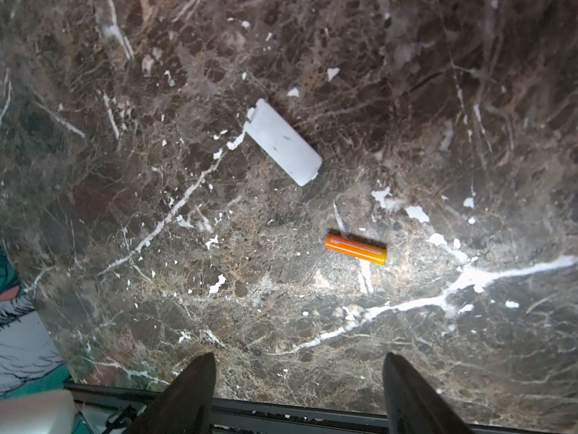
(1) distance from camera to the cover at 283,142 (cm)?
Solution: 17.3
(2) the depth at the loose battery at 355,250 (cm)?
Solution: 16.8
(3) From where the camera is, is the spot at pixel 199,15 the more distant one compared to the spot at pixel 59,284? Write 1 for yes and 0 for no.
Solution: 0
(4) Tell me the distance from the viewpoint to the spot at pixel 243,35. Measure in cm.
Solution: 17.5
